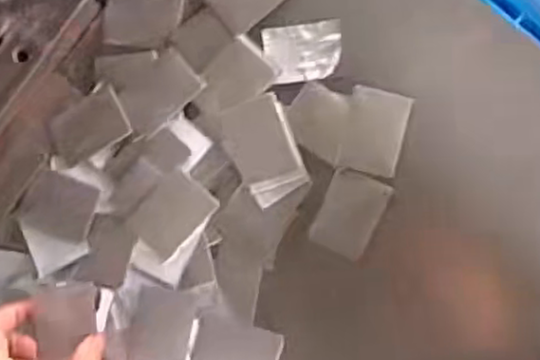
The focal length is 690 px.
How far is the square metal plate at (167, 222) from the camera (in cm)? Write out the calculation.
Edges: (199, 183), (143, 244)
Physical span: about 5.0 cm
Span in the image = sqrt((199 - 143)^2 + (244 - 183)^2) = 83 px
Distance from the camera = focal length * physical span / span in the image = 690 * 5.0 / 83 = 41.6 cm
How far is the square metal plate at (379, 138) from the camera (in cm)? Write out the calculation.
Edges: (382, 90), (361, 173)
Physical span: about 5.1 cm
Span in the image = sqrt((382 - 361)^2 + (173 - 90)^2) = 86 px
Distance from the camera = focal length * physical span / span in the image = 690 * 5.1 / 86 = 40.9 cm
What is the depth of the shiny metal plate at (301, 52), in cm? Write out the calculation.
Edges: (262, 50), (341, 50)
Physical span: about 4.8 cm
Span in the image = 341 - 262 = 79 px
Distance from the camera = focal length * physical span / span in the image = 690 * 4.8 / 79 = 41.9 cm
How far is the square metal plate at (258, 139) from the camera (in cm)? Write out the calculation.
Edges: (242, 103), (273, 179)
Physical span: about 4.9 cm
Span in the image = sqrt((273 - 242)^2 + (179 - 103)^2) = 82 px
Distance from the camera = focal length * physical span / span in the image = 690 * 4.9 / 82 = 41.2 cm
